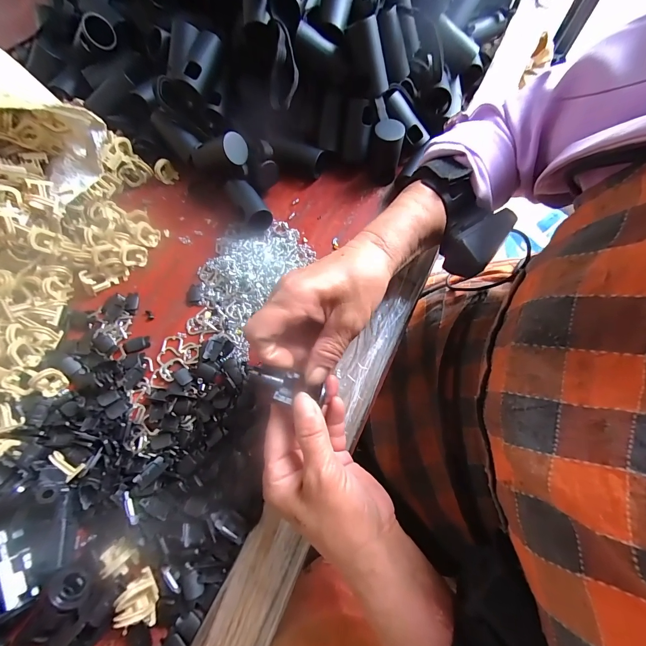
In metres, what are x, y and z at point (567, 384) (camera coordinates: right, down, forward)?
(0.113, 0.028, 0.148)

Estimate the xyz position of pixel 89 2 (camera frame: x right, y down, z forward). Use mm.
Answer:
(-280, -385, 386)

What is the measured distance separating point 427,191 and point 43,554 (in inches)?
15.06

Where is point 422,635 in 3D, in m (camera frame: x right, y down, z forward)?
(0.052, 0.162, 0.167)

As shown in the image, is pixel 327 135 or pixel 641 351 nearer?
pixel 641 351

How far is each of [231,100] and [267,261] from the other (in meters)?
0.19

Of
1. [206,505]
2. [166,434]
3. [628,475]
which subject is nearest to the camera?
[628,475]

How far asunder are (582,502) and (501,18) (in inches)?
24.05

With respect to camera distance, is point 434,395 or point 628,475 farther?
point 434,395

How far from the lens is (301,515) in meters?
0.19

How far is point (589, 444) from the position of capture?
0.13 metres

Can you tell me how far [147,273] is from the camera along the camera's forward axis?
345mm

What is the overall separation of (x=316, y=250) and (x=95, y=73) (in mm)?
339

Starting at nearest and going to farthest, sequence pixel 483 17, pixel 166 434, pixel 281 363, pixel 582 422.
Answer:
pixel 582 422, pixel 281 363, pixel 166 434, pixel 483 17

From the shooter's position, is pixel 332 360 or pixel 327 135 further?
pixel 327 135

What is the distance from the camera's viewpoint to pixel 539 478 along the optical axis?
0.14 m

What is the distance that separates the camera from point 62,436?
27.2 centimetres

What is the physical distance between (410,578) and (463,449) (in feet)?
0.34

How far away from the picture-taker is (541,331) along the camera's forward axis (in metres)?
0.16

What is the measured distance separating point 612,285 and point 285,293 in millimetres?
160

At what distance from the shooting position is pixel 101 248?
33.1cm

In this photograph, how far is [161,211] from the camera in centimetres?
37.4

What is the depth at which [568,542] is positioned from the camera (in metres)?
0.13
